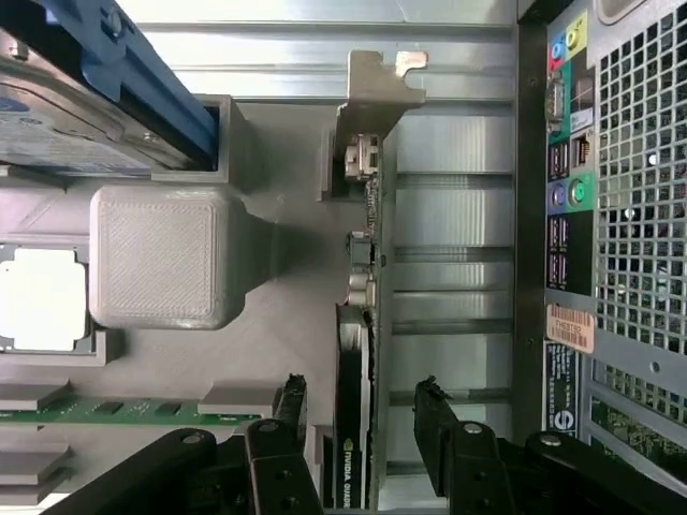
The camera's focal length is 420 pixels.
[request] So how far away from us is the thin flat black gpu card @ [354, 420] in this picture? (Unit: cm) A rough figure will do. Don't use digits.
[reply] Fifteen centimetres.
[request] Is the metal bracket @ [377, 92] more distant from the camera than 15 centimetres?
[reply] No.
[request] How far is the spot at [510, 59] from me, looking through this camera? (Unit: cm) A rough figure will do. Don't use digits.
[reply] Twenty-three centimetres.
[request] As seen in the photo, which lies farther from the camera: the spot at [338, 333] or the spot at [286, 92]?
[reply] The spot at [286, 92].
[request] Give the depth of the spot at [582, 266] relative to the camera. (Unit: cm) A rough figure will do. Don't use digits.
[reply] Eighteen centimetres.
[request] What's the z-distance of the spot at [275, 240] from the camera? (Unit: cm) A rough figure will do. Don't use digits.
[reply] Twenty-two centimetres.
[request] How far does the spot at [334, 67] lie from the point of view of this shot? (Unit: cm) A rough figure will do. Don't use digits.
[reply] Twenty-three centimetres.
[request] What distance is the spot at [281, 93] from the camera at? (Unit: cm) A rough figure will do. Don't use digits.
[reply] Twenty-three centimetres.
